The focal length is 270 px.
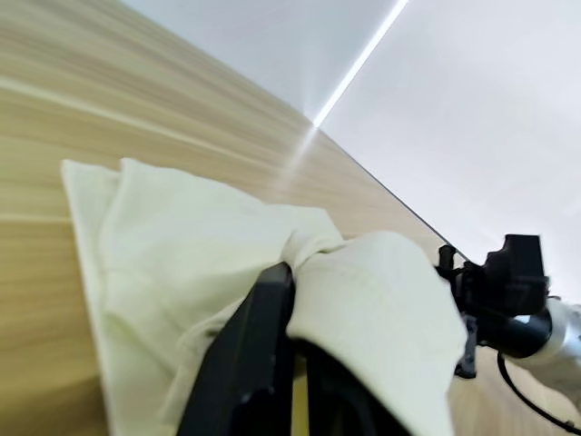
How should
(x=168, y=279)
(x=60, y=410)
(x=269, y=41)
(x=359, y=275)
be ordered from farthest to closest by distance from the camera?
(x=269, y=41) > (x=168, y=279) > (x=60, y=410) > (x=359, y=275)

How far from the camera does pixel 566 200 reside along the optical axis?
2.111 feet

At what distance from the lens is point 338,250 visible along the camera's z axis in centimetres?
8.5

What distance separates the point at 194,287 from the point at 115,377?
5.3 cm

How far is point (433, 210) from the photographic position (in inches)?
30.53

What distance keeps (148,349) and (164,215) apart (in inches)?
3.12

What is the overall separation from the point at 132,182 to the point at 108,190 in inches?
0.56

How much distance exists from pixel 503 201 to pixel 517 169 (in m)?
0.081

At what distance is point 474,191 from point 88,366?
842 millimetres

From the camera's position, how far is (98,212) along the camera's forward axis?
14.3 cm

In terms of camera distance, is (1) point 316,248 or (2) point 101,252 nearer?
(1) point 316,248

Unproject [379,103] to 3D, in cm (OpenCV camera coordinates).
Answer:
(24.1, -38.0, 78.8)

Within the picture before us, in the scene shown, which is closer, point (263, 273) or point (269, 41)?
point (263, 273)

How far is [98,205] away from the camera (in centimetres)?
14.6

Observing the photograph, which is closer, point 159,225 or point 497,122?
point 159,225

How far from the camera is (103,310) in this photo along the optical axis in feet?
0.381

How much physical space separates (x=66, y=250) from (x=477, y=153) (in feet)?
2.755

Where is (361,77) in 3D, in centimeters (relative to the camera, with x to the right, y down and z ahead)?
(19.4, -45.9, 79.9)

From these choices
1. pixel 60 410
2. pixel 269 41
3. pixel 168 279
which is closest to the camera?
pixel 60 410

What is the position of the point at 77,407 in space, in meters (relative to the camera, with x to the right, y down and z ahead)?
(-0.084, 0.066, 0.105)

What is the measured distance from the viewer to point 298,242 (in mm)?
95

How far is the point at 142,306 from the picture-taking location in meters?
0.126

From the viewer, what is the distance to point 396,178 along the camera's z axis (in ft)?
2.629
